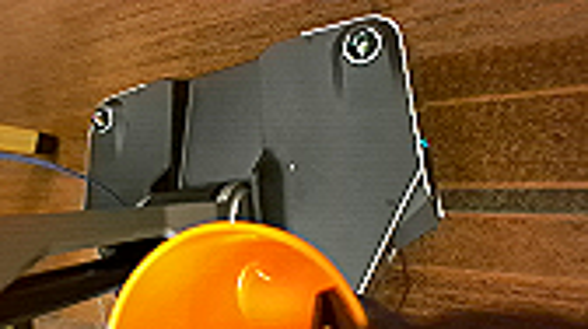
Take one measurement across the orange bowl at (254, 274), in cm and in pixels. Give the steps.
Real size ≈ 8.3 cm
Edge pixels: (131, 274), (341, 274)
Size in pixels = 341 − 131 = 210 px
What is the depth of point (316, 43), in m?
0.497
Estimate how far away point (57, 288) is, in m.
0.256
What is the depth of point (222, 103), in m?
0.605
